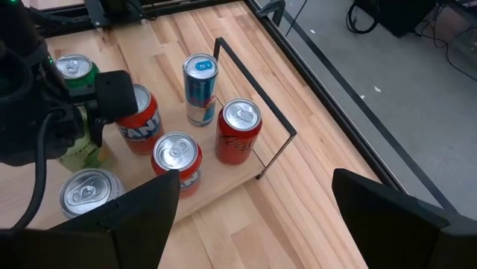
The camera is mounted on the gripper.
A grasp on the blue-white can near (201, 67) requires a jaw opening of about 0.05m.
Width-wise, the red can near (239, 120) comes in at 0.06m.
